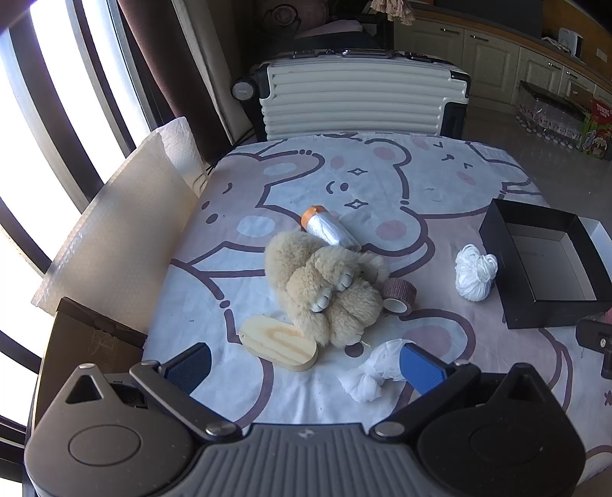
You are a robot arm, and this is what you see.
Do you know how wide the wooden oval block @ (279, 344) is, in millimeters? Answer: 46 millimeters
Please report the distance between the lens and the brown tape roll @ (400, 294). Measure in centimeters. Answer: 30 centimeters
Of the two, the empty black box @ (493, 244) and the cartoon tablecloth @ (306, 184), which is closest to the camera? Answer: the empty black box
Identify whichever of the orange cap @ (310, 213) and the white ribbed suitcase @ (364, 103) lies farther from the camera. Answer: the white ribbed suitcase
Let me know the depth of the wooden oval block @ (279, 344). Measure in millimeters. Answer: 306 millimeters
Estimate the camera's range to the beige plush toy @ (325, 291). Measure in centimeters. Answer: 29 centimeters
